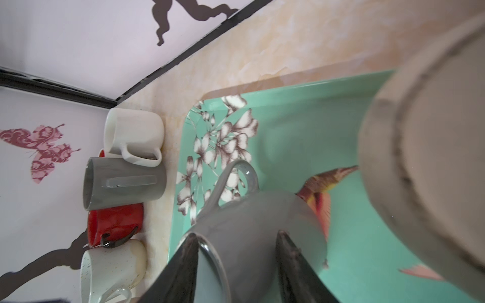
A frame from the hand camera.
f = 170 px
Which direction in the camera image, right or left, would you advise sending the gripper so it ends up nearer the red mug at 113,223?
Left

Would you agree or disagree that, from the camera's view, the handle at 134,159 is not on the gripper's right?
Agree

